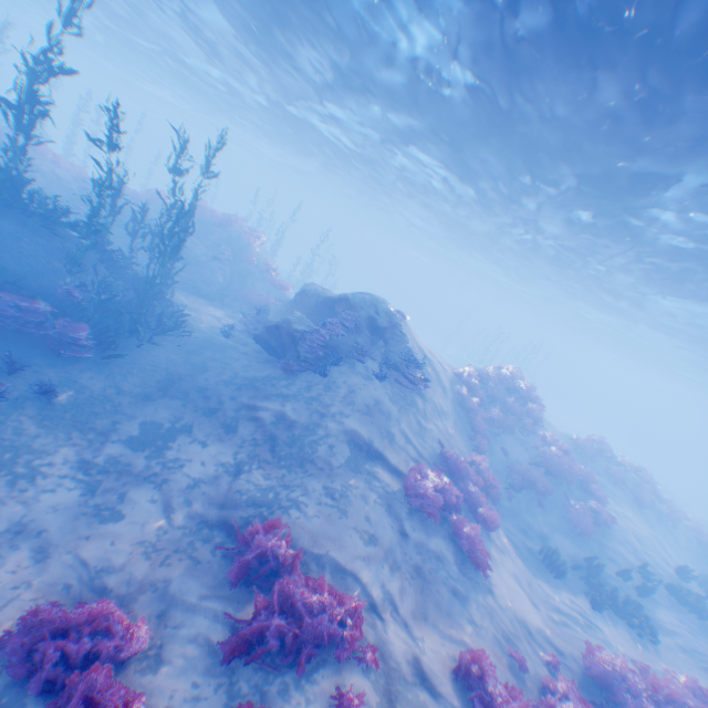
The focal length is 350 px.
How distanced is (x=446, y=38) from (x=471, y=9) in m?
1.55

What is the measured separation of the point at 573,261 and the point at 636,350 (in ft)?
93.9

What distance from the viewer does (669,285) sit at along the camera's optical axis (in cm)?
1995

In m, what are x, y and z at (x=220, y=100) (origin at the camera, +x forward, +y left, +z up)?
(31.75, 11.96, 22.77)

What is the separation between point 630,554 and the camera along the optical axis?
50.5 feet

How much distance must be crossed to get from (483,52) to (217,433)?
1354cm

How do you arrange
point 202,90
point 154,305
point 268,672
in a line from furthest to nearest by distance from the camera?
point 202,90 → point 154,305 → point 268,672

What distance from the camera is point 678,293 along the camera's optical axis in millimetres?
20359

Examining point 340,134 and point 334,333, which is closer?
point 334,333

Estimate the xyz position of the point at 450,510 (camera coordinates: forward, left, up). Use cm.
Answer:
(1017, -278, -450)

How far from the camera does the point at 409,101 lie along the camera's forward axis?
1535 centimetres

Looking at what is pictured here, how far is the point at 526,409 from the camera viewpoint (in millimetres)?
18859

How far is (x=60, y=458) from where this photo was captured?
7637 mm

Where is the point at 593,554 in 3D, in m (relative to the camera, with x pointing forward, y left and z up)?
(13.95, -9.44, -7.91)

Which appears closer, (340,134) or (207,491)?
(207,491)

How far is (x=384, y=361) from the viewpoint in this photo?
521 inches

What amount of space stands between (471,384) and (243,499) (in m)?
12.7

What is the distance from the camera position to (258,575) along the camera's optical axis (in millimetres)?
6578

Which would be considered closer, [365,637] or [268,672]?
[268,672]

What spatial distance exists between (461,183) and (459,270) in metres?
37.5

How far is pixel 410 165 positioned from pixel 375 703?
81.6ft

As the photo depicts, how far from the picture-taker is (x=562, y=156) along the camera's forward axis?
44.3 feet

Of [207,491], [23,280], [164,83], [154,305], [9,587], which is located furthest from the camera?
[164,83]
